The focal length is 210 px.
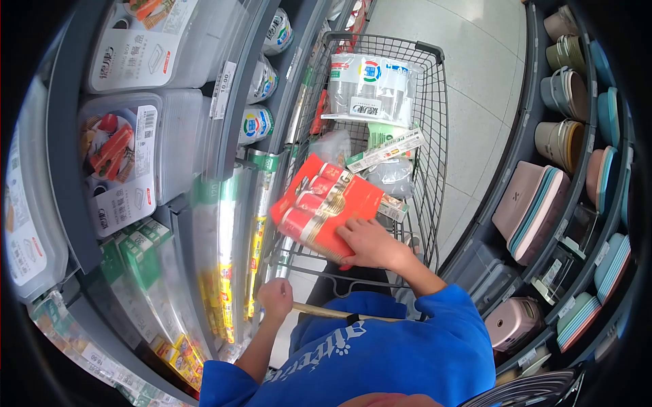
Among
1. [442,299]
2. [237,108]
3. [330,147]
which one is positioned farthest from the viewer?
[330,147]

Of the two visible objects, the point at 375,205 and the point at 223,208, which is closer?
the point at 223,208

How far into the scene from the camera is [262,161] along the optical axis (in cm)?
66.6

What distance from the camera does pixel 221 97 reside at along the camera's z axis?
278 mm

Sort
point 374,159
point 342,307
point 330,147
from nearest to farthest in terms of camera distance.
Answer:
1. point 342,307
2. point 330,147
3. point 374,159

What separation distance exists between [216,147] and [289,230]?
0.28m

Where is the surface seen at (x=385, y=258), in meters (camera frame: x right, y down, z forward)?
(0.120, 0.094, 0.392)

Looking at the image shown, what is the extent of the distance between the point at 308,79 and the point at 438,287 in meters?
0.81

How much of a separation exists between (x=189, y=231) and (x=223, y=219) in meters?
0.10

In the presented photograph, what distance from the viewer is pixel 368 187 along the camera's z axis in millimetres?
631

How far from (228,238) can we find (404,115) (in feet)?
2.40

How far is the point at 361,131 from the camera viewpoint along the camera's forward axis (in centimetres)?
83.1

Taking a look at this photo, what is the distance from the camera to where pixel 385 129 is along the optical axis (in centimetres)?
71.5

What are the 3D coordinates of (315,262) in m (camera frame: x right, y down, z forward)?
(-0.080, 0.465, 1.866)

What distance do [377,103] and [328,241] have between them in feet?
1.66

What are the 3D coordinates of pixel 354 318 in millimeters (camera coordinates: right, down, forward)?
(81, 286, 502)

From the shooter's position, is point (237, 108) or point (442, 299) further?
point (442, 299)

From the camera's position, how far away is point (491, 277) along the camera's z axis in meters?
0.97

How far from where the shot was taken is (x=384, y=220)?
0.70 m

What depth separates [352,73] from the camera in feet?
1.99

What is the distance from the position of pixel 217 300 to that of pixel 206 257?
238 millimetres

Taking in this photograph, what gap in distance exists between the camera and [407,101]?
65.7 centimetres
